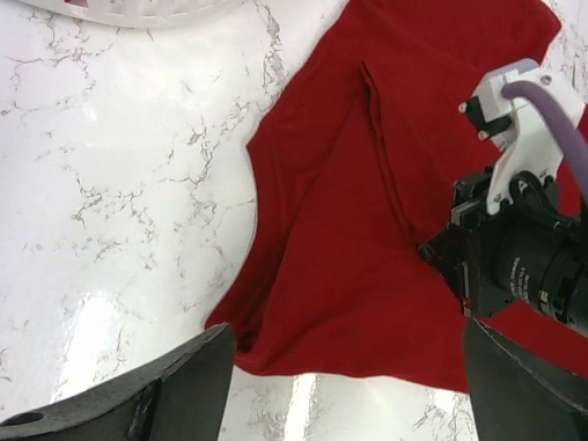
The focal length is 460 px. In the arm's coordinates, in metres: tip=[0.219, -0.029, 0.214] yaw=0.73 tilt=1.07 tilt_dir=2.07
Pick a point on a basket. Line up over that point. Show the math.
Basket: at (166, 15)
Where the gripper would land: (246, 340)
Offset right in the image ~ -0.066 m
Offset up in the image ~ 0.239 m
Image right, in the arm's axes = (cos(yaw), sin(yaw)) = (cos(0.73), sin(0.73)) = (0.745, 0.667)
Image up, in the arm's axes = (-sin(yaw), cos(yaw)) = (-0.667, 0.745)
Move = offset right * image right + offset up * image up = -0.066 * (0.745, 0.667) + 0.239 * (-0.667, 0.745) = (-0.209, 0.134) m
Goal = tip + move = (0.219, -0.029) + (-0.209, 0.134) = (0.010, 0.105) m
Distance to move = sqrt((-0.209)**2 + 0.134**2) = 0.248 m
Lined up before moving (within 0.02 m)? 0.248 >= 0.02, so no
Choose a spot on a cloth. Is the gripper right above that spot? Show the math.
Cloth: at (361, 148)
Where the gripper would land: (246, 340)
Offset right in the image ~ 0.094 m
Offset up in the image ~ 0.163 m
Image right, in the arm's axes = (cos(yaw), sin(yaw)) = (cos(0.73), sin(0.73)) = (0.745, 0.667)
Image up, in the arm's axes = (-sin(yaw), cos(yaw)) = (-0.667, 0.745)
Move = offset right * image right + offset up * image up = 0.094 * (0.745, 0.667) + 0.163 * (-0.667, 0.745) = (-0.039, 0.184) m
Goal = tip + move = (0.219, -0.029) + (-0.039, 0.184) = (0.180, 0.155) m
Distance to move = sqrt((-0.039)**2 + 0.184**2) = 0.188 m
Lined up (within 0.02 m)? 0.188 >= 0.02, so no
